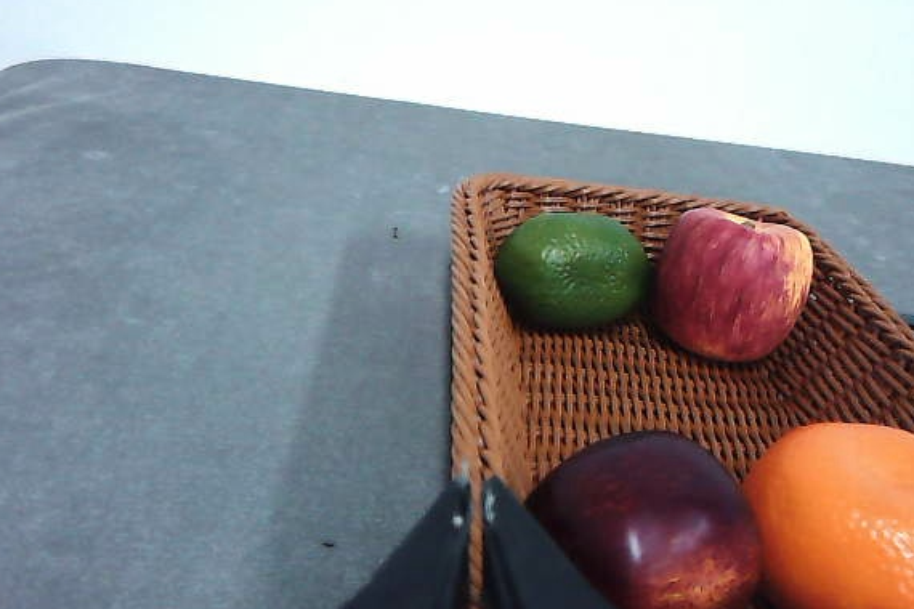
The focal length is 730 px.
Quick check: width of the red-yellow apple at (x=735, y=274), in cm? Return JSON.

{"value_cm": 6.8}

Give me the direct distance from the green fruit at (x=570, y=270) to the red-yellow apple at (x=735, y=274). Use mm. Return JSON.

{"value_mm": 74}

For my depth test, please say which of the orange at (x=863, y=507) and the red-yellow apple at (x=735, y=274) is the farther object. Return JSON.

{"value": "red-yellow apple"}

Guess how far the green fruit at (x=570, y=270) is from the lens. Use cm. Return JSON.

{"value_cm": 34.3}

